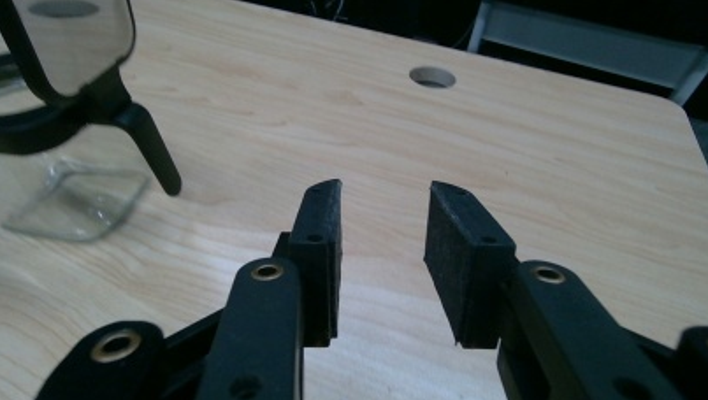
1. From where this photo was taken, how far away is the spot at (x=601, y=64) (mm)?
Depth: 1416 millimetres.
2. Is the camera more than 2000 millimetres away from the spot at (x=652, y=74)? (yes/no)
No
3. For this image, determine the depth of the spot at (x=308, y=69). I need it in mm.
About 400 millimetres from the camera.
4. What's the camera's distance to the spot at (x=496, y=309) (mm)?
Somewhere near 77 millimetres.
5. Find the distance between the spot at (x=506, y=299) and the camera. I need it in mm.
72 millimetres, roughly.
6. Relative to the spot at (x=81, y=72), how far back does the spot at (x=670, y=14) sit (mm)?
Just about 1085 millimetres.
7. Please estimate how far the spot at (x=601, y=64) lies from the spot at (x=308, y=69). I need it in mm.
I'd say 1456 millimetres.
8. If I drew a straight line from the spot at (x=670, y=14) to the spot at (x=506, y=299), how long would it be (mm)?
About 1680 millimetres apart.
